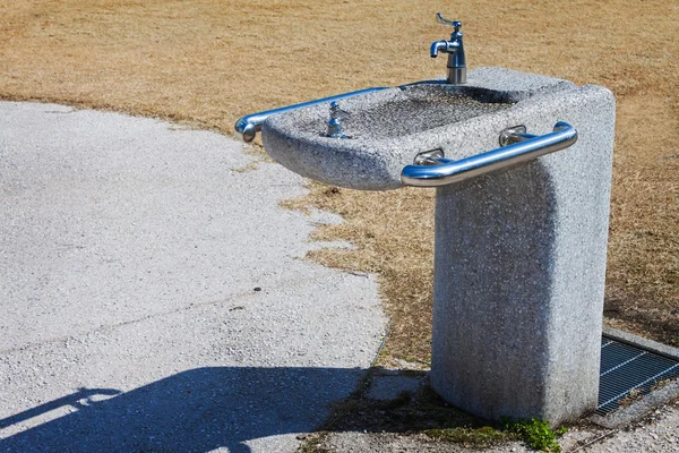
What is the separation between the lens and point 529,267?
10.7 ft

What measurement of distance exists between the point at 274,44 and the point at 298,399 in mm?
7753

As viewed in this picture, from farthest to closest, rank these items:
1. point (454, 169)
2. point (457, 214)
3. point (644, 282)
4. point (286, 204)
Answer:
point (286, 204)
point (644, 282)
point (457, 214)
point (454, 169)

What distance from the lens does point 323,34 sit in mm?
11445

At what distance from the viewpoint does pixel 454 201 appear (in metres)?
3.39

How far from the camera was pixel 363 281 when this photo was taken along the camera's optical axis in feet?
16.2

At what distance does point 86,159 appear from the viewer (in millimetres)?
6965

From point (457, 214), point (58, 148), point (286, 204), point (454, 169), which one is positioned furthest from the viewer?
point (58, 148)

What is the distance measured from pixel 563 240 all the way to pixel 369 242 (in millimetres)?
2294

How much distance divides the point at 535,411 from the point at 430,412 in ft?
1.34

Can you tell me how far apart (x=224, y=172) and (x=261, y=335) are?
2517mm

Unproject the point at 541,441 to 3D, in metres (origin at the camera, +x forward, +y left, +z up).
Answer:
(3.40, -0.72, -0.76)

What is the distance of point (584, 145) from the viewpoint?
3.25m

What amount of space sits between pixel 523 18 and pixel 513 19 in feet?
0.47

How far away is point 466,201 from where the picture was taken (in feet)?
11.0

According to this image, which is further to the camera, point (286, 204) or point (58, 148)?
point (58, 148)

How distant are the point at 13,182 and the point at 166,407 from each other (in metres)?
3.31

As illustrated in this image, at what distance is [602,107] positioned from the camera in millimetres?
3279

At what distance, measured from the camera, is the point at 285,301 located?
4672 mm

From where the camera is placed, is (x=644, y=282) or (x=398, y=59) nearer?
(x=644, y=282)

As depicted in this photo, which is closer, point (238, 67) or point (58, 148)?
point (58, 148)

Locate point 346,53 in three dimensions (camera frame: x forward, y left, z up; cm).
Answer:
(1050, -8, 190)

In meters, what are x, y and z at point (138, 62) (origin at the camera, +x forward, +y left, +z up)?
(10.14, 2.14, 1.74)
